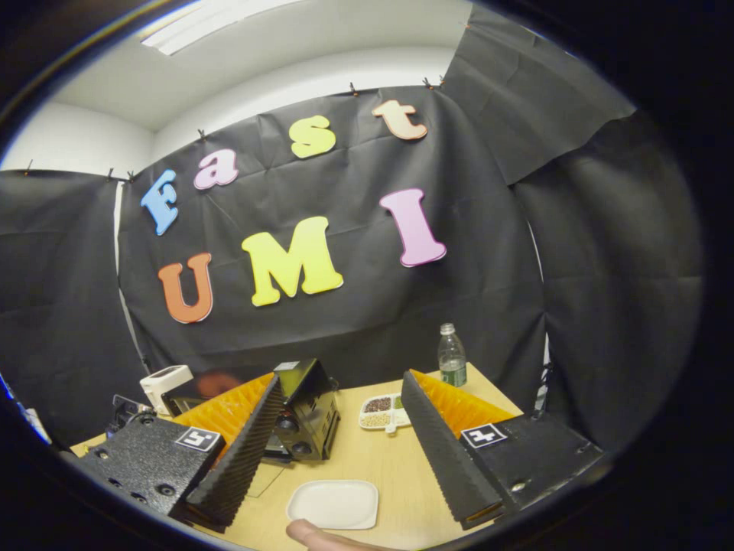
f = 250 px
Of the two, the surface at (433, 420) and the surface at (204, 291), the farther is the surface at (204, 291).
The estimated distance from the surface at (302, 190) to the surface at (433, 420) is 37.5 inches.
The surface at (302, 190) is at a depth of 34.8 inches.
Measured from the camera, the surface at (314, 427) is 14.3 inches away.
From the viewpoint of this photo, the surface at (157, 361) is 32.5 inches away.
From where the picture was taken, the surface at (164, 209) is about 33.4 inches away.
